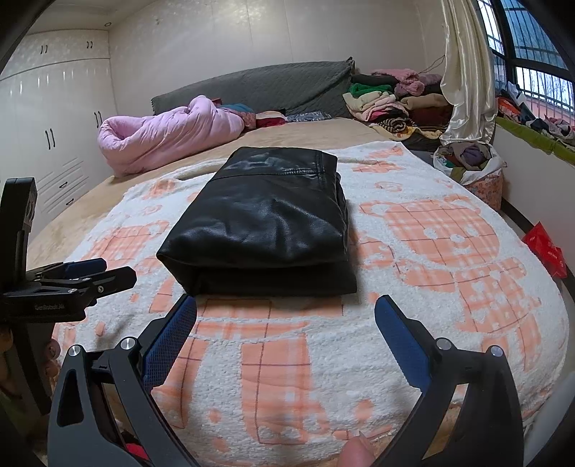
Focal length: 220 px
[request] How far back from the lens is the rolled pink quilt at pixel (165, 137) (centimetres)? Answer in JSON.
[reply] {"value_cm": 96}
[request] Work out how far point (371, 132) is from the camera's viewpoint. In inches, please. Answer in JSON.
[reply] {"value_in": 42}
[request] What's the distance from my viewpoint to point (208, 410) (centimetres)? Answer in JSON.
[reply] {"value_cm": 13}
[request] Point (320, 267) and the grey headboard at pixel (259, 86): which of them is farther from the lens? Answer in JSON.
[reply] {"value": "grey headboard at pixel (259, 86)"}
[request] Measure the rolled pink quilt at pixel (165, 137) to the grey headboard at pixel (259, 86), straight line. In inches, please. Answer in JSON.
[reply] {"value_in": 50}
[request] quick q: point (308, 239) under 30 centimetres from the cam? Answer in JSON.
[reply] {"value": true}
